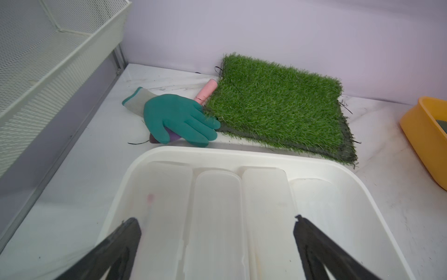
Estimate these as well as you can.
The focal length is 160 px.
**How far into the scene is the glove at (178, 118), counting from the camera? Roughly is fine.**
Around 331 mm.

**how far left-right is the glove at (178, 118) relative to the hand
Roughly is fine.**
Left 87 mm.

